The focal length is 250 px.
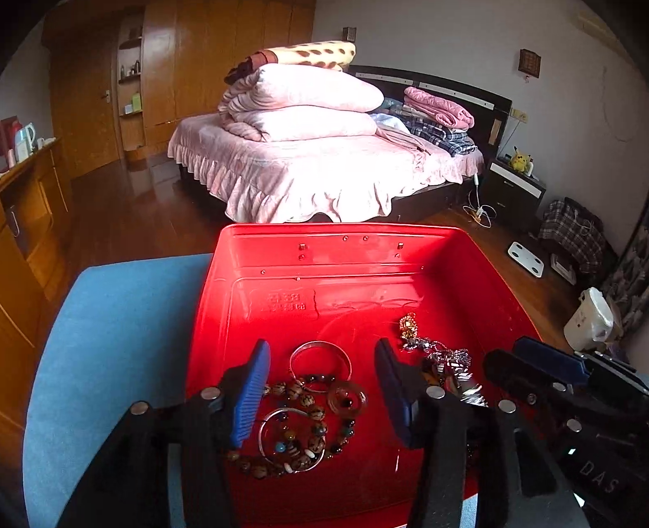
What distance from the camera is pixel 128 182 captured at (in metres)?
1.804

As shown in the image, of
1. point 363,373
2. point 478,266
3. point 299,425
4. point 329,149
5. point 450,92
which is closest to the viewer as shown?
point 299,425

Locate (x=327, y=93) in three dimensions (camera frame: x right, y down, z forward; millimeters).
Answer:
(12, -684, 853)

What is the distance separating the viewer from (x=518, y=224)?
5.021 ft

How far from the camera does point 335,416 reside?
0.159 m

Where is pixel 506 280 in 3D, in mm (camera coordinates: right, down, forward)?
(1019, 75, 1154)

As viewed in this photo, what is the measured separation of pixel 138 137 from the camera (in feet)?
7.143

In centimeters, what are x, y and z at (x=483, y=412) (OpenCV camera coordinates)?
(5.5, 5.0, 6.3)

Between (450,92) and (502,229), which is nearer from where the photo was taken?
(502,229)

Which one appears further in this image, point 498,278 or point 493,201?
point 493,201

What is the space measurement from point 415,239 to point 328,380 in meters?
0.165

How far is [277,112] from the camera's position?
2.696ft

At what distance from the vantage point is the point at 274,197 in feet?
2.467

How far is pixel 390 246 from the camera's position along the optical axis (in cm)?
25.6

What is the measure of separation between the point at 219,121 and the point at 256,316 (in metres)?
1.444

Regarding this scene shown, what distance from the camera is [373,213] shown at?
3.245 ft

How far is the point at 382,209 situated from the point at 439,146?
2.600 ft

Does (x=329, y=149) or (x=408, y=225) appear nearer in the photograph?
(x=408, y=225)

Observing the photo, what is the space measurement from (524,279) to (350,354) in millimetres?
1534

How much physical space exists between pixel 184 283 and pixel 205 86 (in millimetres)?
3189

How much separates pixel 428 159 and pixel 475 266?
1152 mm

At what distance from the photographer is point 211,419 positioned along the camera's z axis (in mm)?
61

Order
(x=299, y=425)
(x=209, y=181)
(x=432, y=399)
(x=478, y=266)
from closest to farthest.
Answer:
1. (x=432, y=399)
2. (x=299, y=425)
3. (x=478, y=266)
4. (x=209, y=181)
